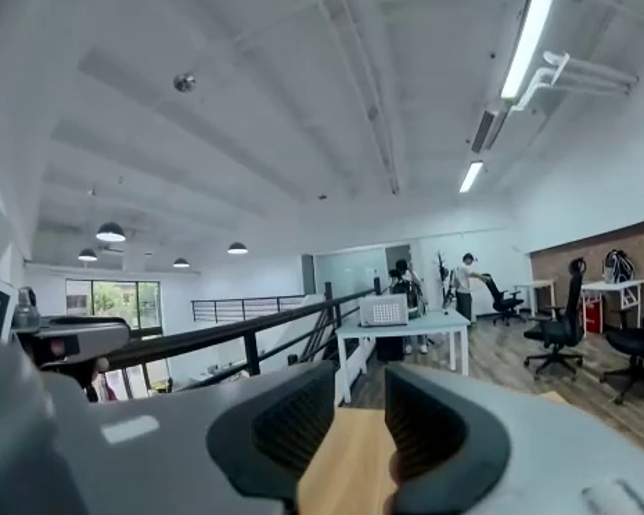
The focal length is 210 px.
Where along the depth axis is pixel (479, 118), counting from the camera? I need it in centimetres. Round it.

215 cm

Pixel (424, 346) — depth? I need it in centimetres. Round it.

271 cm

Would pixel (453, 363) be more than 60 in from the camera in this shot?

Yes

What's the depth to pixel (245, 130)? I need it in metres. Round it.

2.91 m

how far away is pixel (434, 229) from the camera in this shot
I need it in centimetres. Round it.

444 cm

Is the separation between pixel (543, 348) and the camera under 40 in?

No

